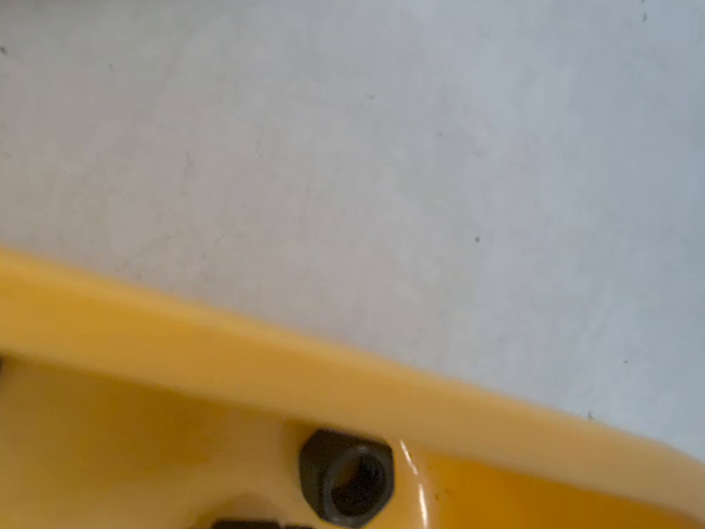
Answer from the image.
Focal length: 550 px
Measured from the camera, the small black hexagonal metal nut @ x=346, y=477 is 122 mm away.
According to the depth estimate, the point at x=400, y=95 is 119 mm from the camera.
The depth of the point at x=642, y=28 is 149 mm.
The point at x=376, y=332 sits 125 mm from the camera.
